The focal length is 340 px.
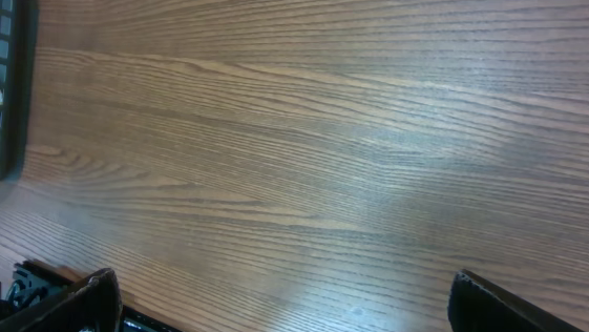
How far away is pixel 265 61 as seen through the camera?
413 millimetres

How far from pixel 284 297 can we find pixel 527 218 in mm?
271

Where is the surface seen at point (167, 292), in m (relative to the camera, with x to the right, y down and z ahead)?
(-0.179, 0.178, 0.471)

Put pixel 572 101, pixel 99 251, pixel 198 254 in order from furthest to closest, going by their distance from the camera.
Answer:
pixel 99 251 > pixel 198 254 > pixel 572 101

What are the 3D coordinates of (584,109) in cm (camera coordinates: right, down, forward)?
(25.8, -5.0, 31.0)

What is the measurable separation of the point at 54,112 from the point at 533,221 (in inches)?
26.44

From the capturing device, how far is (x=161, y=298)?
47.5cm

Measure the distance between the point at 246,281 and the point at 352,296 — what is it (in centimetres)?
13.3

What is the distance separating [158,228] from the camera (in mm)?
474

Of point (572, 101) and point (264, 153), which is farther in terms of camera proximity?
point (264, 153)

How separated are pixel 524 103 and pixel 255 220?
309 millimetres

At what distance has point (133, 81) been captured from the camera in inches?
19.02

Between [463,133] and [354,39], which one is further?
[354,39]

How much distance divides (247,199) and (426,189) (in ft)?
0.68

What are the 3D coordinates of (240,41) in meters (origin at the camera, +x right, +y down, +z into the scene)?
(-0.068, -0.156, 0.423)

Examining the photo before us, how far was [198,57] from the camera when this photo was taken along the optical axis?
17.51 inches

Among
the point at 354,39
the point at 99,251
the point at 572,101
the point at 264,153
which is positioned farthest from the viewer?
the point at 99,251

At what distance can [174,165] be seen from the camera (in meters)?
0.46

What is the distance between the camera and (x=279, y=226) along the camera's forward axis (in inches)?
16.22

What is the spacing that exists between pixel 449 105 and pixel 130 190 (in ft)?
1.42

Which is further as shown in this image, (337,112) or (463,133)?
(337,112)

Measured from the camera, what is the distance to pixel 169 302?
0.47 m

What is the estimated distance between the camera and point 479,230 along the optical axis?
0.34 m
